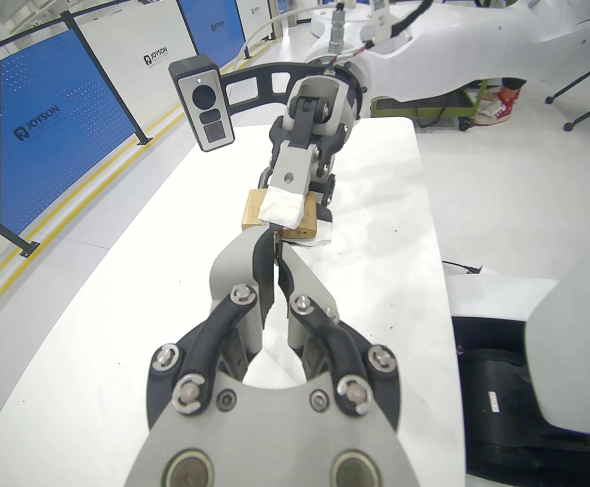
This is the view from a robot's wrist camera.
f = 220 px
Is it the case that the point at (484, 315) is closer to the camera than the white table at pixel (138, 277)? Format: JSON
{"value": false}

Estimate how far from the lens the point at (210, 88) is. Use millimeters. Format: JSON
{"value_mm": 163}

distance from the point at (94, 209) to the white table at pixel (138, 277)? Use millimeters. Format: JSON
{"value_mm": 1806}

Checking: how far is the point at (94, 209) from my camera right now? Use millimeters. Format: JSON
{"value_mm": 1681}

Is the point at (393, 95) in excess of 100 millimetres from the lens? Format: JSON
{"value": true}

